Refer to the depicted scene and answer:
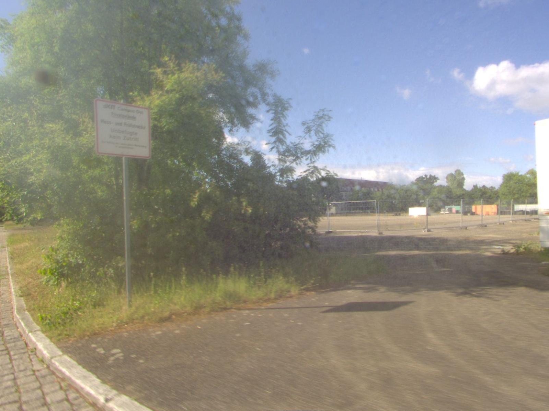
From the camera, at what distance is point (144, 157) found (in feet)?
17.1

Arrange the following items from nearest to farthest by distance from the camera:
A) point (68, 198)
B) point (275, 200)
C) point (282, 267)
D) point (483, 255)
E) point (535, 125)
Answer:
1. point (68, 198)
2. point (282, 267)
3. point (275, 200)
4. point (535, 125)
5. point (483, 255)

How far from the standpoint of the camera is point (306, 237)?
793cm

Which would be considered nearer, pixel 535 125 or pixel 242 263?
pixel 242 263

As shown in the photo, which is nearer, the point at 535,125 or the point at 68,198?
the point at 68,198

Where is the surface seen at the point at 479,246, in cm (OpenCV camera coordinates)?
(812, 156, 1281)

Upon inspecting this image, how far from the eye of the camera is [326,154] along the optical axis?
977cm

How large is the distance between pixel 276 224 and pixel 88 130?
438 cm

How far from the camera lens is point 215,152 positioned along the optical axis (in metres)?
7.77

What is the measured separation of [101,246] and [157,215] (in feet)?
4.03

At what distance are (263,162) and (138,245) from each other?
12.8ft

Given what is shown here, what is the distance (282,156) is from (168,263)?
13.5ft

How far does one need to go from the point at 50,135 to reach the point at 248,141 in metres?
3.91

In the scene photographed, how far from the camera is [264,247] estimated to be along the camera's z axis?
8.18 metres

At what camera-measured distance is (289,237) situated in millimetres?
8029

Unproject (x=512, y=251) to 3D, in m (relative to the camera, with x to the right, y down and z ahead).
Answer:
(8.13, 1.49, 10.96)

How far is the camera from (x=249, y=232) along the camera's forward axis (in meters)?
7.51

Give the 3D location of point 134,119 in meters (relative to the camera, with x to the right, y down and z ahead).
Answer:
(-2.05, -1.21, 5.13)

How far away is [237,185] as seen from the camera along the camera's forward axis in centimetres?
824

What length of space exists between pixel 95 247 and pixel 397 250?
32.1 ft

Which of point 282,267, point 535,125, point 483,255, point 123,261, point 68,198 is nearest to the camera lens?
point 123,261

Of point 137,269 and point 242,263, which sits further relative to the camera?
point 242,263

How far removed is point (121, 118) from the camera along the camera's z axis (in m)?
5.01
